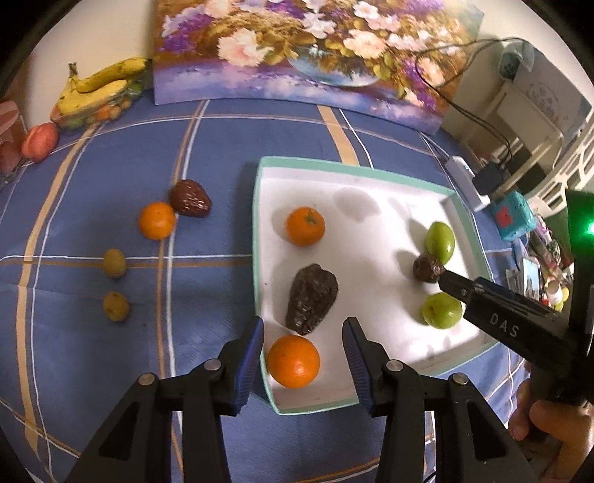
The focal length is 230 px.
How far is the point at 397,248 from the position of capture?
0.24 m

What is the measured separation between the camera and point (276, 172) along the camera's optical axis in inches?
9.09

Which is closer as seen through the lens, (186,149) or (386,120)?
(186,149)

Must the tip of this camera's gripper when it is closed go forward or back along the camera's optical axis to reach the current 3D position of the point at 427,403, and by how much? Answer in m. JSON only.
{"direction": "back", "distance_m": 0.070}

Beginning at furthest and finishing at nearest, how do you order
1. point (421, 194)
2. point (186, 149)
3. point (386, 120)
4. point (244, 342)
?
point (386, 120) > point (421, 194) > point (186, 149) > point (244, 342)

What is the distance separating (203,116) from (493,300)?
1.269ft

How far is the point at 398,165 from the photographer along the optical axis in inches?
12.14

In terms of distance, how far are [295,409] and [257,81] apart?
43.2 cm

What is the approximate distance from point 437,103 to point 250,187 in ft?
1.47

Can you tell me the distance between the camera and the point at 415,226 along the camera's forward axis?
0.26 metres

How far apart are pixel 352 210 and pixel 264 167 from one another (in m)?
0.11

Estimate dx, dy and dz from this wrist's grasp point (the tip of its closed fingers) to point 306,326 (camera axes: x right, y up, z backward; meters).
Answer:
(0.005, -0.015, -0.036)

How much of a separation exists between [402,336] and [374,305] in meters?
0.04

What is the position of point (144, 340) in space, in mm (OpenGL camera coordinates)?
(-129, -66, -149)

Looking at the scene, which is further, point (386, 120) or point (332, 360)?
point (386, 120)

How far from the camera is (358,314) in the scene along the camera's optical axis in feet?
0.65

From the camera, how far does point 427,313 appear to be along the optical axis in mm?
194

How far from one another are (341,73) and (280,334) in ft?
1.34

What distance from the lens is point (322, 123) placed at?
307mm

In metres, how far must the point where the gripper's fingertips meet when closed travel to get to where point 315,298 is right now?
0.04

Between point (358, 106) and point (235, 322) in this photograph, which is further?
point (358, 106)

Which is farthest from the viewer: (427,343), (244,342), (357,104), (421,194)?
(357,104)

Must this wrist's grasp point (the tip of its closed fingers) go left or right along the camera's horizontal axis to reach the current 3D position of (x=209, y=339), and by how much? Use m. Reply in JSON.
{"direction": "left", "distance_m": 0.072}

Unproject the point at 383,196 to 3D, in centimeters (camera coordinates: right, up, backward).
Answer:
(10.6, 8.3, -26.9)

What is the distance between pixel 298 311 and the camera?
0.546 ft

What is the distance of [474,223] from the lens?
0.996ft

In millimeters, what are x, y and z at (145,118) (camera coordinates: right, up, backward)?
(-245, 226, -245)
